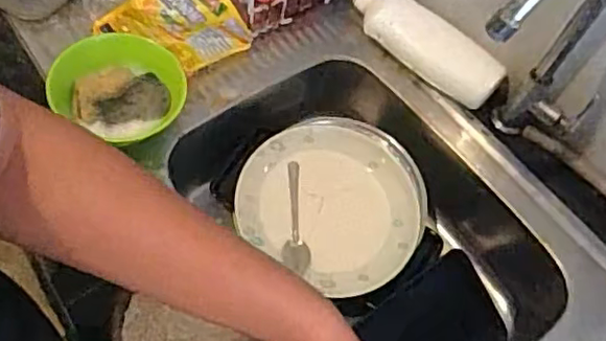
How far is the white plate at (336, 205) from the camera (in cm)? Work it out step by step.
Edges: (252, 151), (409, 262)
Real span: about 23.9 cm
Apparent span = sqrt((409 - 252)^2 + (262 - 151)^2) = 192 px
Focal length: about 640 px
Depth = focal length * real span / apparent span = 640 * 23.9 / 192 = 79.7 cm
